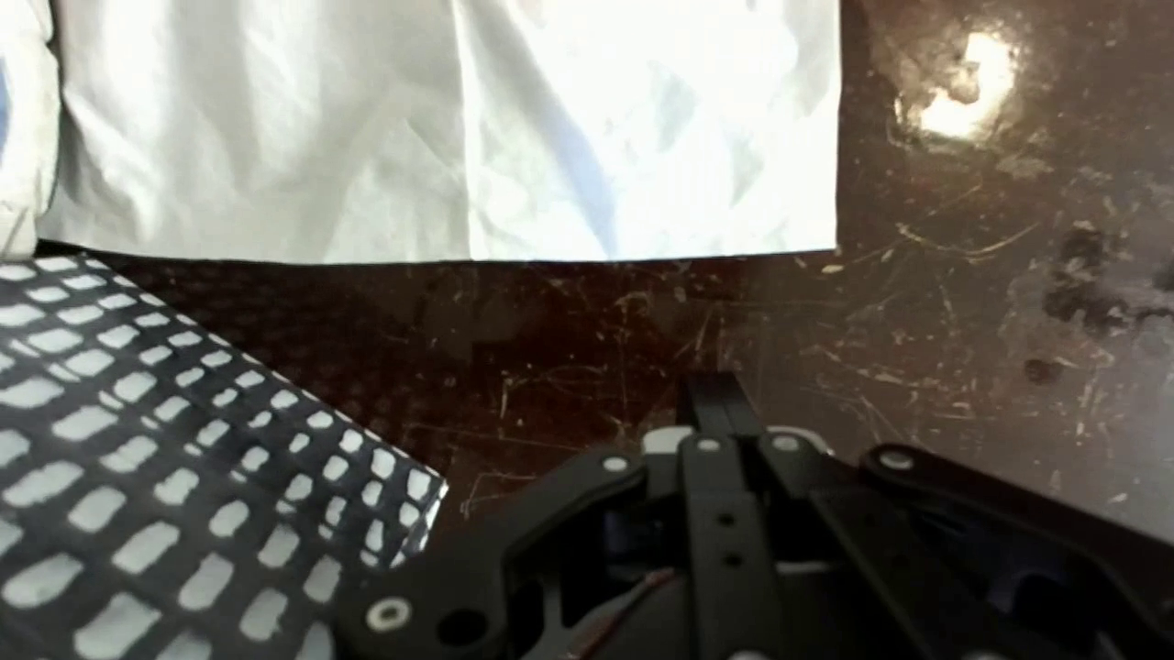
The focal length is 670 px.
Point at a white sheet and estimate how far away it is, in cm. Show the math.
Location: (312, 131)
Opposite edges: (65, 131), (836, 131)
Apparent size = 836 - 65 = 771 px
True size ≈ 19.4 cm
Depth = focal length * true size / apparent size = 670 * 19.4 / 771 = 16.9 cm
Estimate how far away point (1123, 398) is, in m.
0.20
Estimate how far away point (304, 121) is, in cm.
16.8
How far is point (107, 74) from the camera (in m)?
0.16
